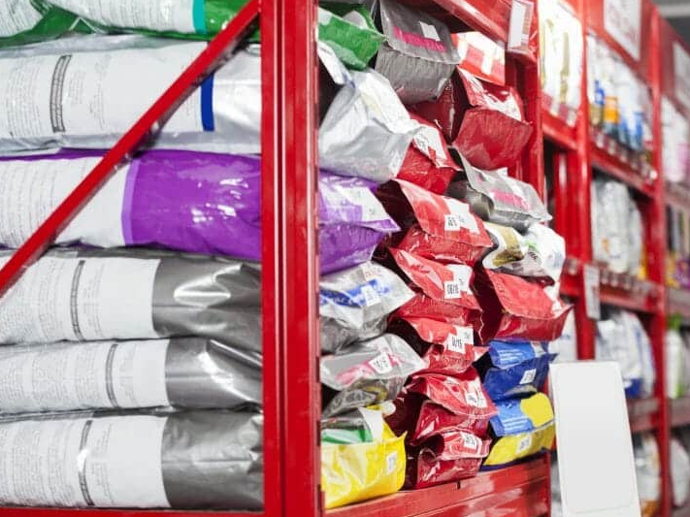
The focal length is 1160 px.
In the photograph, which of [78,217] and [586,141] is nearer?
[78,217]

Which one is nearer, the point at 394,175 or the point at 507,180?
the point at 394,175

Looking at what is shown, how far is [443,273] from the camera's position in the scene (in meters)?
2.73

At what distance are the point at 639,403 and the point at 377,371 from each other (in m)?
2.91

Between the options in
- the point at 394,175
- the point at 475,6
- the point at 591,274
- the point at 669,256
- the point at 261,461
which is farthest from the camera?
the point at 669,256

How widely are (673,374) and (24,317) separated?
4.34 metres

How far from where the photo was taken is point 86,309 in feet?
7.34

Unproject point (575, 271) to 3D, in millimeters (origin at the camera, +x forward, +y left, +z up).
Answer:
(4263, -849, -47)

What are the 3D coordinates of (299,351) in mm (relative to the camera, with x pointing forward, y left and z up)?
(2115, 83, -170)

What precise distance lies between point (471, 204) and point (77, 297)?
1.20 metres

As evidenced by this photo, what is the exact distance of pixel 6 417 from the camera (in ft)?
7.78

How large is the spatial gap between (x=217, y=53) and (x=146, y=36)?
0.24 meters

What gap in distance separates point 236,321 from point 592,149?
8.98 feet

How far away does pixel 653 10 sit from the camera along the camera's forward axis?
5.64m

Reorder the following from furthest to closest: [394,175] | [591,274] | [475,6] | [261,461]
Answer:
[591,274]
[475,6]
[394,175]
[261,461]

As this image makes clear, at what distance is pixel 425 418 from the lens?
273cm

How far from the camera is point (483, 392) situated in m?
2.95

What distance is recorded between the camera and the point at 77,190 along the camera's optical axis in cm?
224

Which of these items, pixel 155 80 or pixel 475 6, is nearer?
pixel 155 80

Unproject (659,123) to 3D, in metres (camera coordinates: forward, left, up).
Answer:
(5.61, -1.53, 0.66)

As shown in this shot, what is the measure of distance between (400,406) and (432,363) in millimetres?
137

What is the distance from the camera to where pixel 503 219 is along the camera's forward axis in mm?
3155

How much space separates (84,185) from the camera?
2234 mm
